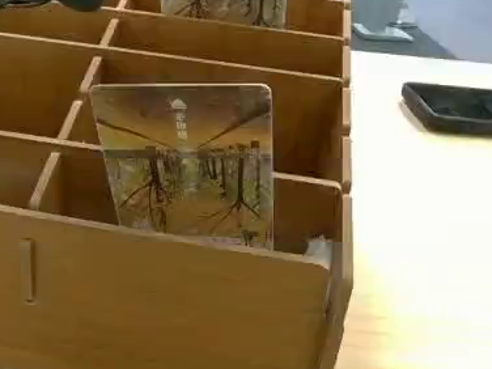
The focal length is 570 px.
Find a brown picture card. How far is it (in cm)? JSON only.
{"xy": [186, 158], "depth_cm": 17.1}
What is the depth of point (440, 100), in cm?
44.0
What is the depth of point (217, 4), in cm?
23.2
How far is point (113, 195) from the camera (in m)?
0.186
